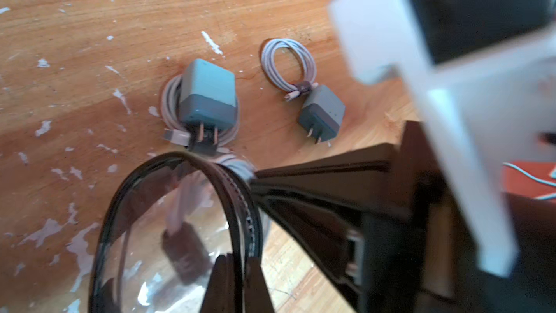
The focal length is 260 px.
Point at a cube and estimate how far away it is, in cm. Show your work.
Location: (320, 113)
Edges: (313, 137), (332, 91)
Apparent size = √((332 - 313)² + (137 - 91)²) = 50 px
Real size ≈ 5.2 cm
Distance from the camera = focal length · real size / apparent size = 260 · 5.2 / 50 = 27.0 cm
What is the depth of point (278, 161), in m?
0.260
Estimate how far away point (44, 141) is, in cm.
17.2
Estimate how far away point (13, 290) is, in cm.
14.6
